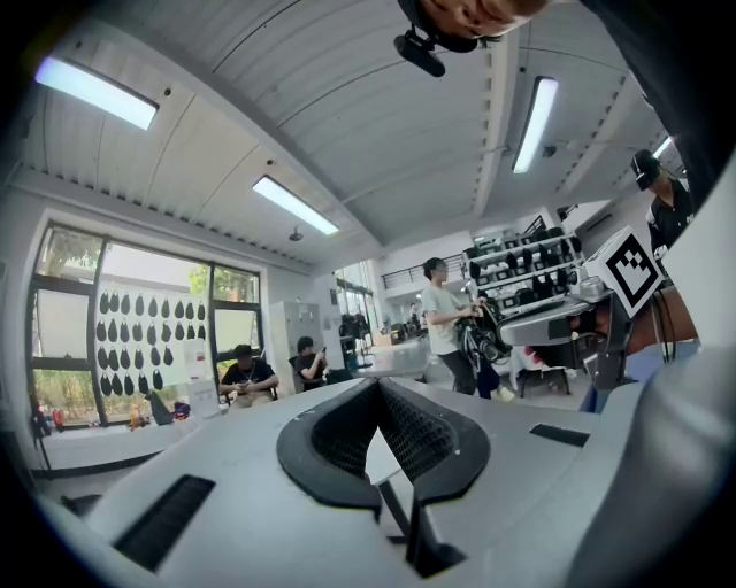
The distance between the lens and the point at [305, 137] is 3.9 feet.
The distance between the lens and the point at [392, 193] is 7.3 feet.
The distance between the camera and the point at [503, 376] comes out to 6.1 feet.
